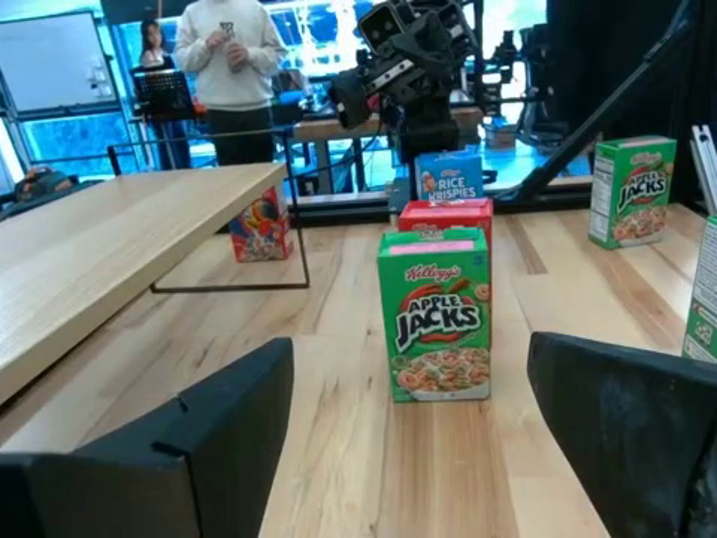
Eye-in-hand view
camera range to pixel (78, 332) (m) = 0.22
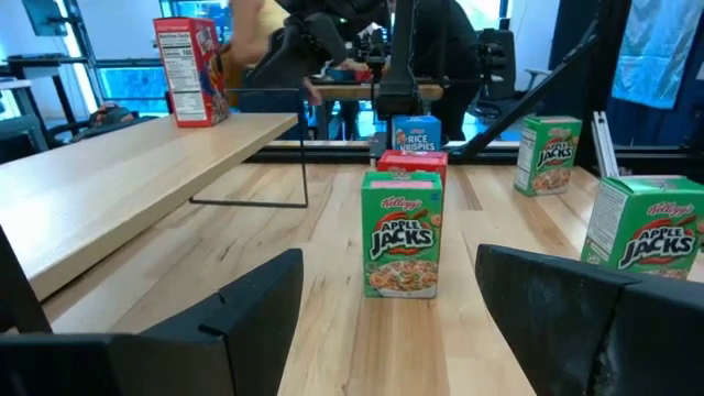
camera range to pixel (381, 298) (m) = 0.36
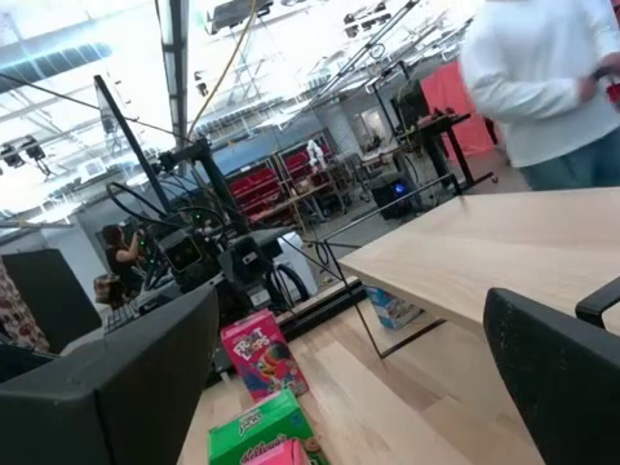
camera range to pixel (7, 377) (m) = 0.67
